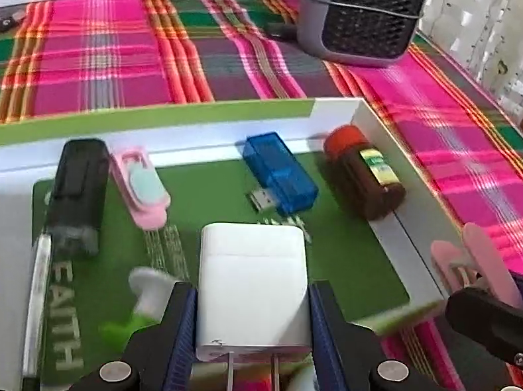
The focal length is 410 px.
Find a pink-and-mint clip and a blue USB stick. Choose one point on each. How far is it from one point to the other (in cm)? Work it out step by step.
Pink-and-mint clip: pixel (139, 188), depth: about 19.2 cm
Blue USB stick: pixel (280, 182), depth: about 22.3 cm
Offset in the image plane: about 7.0 cm
Depth offset = 22.3 - 19.2 = 3.1 cm
Straight-line distance = sqrt(offset in the image plane^2 + depth offset^2) = sqrt(7.0^2 + 3.1^2) = 7.7 cm
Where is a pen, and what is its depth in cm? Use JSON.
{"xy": [36, 308], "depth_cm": 14.2}
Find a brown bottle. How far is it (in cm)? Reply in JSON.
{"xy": [365, 178], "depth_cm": 22.0}
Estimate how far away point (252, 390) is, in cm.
16.0
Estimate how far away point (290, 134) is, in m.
0.260
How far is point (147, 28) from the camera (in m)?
0.347
